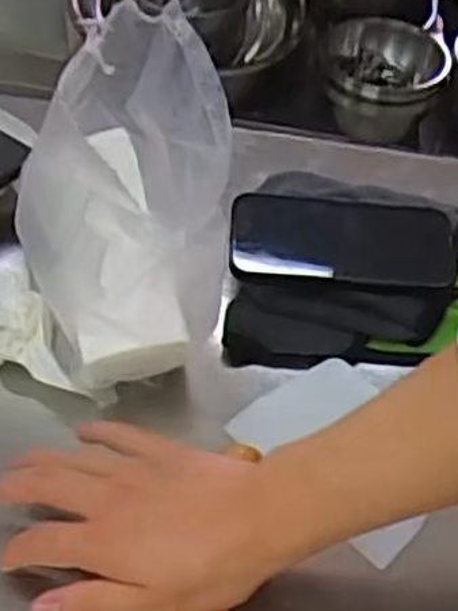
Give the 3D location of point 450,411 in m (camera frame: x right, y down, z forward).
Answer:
(0.094, 0.045, 0.364)

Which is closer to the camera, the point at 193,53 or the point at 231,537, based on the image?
the point at 231,537

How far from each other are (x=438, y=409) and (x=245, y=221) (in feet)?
0.867

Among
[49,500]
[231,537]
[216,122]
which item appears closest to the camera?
[231,537]

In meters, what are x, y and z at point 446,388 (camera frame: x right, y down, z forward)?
(0.093, 0.035, 0.370)

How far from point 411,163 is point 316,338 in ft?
0.674

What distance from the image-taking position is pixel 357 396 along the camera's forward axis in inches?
22.40

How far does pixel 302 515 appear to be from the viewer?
1.298ft

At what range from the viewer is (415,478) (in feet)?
1.212

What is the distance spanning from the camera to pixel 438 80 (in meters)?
1.497

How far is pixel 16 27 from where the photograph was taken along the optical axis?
5.289ft

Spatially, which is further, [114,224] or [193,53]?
[193,53]

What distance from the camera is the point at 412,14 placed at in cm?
158.9

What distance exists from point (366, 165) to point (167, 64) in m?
0.191

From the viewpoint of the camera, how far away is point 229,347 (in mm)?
577

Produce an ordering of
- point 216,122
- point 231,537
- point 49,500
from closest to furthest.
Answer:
point 231,537 < point 49,500 < point 216,122

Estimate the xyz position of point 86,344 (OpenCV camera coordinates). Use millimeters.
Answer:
(-81, 23, 517)

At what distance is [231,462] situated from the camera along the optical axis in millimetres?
459

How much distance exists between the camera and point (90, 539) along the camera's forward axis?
1.417 ft

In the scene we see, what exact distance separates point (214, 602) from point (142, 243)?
19.4cm

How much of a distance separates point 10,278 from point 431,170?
0.332m

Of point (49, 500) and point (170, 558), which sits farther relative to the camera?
point (49, 500)

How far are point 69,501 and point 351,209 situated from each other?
28.5cm
